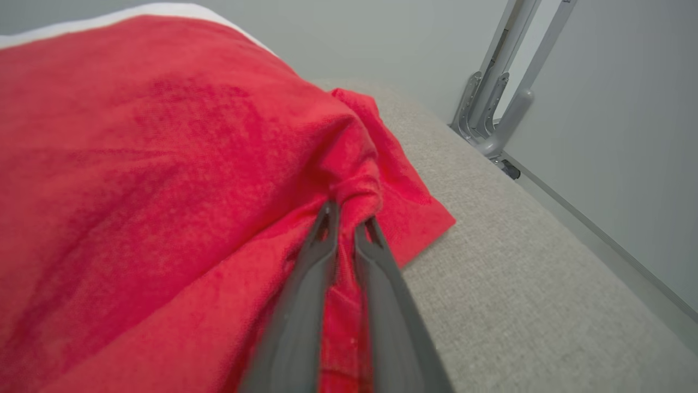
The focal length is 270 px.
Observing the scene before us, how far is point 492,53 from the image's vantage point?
2.150ft

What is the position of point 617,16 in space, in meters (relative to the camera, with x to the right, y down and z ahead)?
(0.450, -0.295, 0.414)

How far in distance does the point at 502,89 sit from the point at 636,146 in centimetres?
35.1

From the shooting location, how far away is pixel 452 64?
0.647 meters

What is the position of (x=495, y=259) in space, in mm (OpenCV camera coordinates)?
(87, 38, 156)

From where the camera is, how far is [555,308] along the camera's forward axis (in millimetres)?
139

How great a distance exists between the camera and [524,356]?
0.392 ft

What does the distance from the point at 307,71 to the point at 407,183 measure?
0.477m

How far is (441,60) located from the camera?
0.630 m

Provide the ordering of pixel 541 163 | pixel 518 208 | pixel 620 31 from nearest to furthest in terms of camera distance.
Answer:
pixel 518 208 < pixel 620 31 < pixel 541 163

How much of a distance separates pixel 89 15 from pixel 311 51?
34.3 centimetres

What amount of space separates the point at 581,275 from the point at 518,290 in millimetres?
49

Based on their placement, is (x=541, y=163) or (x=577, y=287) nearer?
(x=577, y=287)

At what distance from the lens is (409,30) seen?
0.556 meters

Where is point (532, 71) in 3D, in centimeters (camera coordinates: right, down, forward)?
(40.7, -26.8, 57.5)

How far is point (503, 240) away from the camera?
0.167 meters

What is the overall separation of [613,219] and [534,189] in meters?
0.173

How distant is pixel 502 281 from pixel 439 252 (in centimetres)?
3.6

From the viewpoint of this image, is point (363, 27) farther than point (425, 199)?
Yes

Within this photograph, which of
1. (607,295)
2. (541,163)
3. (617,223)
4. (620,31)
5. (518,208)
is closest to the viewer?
(607,295)

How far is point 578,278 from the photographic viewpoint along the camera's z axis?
154mm

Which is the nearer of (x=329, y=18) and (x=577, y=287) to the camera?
(x=577, y=287)

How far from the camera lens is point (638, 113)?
1.391 ft
